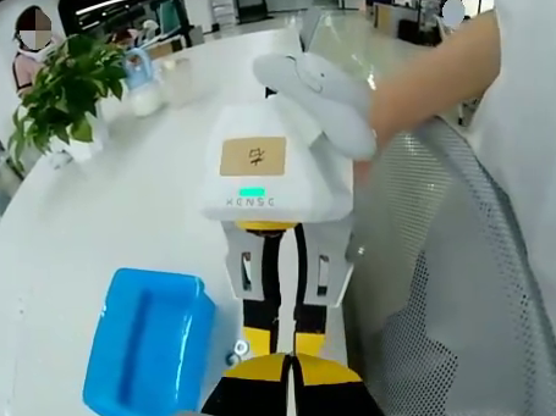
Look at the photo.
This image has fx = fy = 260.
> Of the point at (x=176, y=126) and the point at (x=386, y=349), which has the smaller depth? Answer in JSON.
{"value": "point at (x=386, y=349)"}
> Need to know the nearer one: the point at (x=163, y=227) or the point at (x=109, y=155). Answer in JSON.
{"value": "point at (x=163, y=227)"}
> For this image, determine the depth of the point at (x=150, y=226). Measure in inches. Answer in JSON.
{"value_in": 14.4}
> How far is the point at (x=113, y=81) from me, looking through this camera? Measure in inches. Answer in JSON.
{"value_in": 20.0}
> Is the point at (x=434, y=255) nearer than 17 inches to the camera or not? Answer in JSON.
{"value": true}
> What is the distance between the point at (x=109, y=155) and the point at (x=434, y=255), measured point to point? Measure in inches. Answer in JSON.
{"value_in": 27.6}
